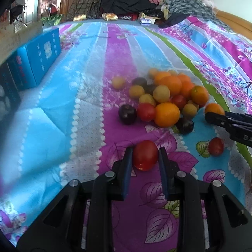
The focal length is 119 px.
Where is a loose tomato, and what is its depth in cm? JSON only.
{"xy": [216, 146], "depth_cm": 14.5}
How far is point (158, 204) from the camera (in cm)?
10.3
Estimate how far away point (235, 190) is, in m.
0.12
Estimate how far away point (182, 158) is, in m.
0.14
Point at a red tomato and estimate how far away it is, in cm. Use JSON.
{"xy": [145, 155], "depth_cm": 11.0}
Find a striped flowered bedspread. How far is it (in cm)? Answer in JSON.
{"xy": [91, 97], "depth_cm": 16.3}
